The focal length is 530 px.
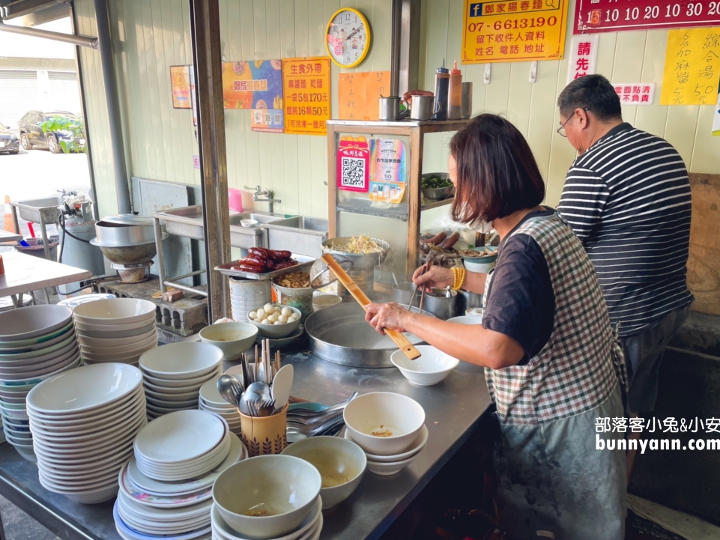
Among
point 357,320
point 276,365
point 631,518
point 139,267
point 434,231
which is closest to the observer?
point 276,365

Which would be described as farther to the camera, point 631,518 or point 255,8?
point 255,8

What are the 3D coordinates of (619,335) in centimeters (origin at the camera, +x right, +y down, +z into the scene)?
(118, 30, 242)

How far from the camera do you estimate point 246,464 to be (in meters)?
1.13

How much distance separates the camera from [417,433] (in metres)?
1.35

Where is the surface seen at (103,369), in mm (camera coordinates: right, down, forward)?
(-654, 254, 1367)

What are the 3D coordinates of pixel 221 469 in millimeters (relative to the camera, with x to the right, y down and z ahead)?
(-301, 433, 1163)

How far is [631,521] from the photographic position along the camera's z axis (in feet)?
8.98

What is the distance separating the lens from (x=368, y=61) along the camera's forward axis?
388 cm

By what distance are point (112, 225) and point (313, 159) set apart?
2.31 meters

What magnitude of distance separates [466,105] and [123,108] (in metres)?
4.81

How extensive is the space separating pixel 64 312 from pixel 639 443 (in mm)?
2913

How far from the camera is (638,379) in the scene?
2.61 m

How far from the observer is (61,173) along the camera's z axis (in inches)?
558

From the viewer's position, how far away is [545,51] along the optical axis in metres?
3.13

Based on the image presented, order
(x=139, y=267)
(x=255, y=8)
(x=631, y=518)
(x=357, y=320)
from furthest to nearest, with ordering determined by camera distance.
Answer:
(x=139, y=267)
(x=255, y=8)
(x=631, y=518)
(x=357, y=320)

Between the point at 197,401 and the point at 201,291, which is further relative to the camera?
the point at 201,291

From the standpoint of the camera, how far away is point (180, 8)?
5.19 m

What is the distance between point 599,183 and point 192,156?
4.42 m

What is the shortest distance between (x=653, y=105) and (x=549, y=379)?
2117 mm

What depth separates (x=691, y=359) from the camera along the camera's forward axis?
8.94ft

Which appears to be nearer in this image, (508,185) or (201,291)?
(508,185)

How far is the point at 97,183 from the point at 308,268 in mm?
5611
